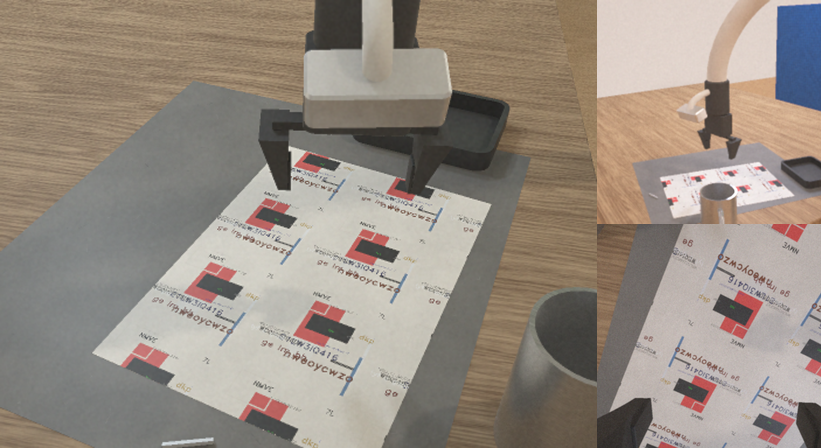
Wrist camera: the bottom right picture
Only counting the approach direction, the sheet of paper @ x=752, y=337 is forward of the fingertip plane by 10.5 centimeters.
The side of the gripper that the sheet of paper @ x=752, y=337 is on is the right.
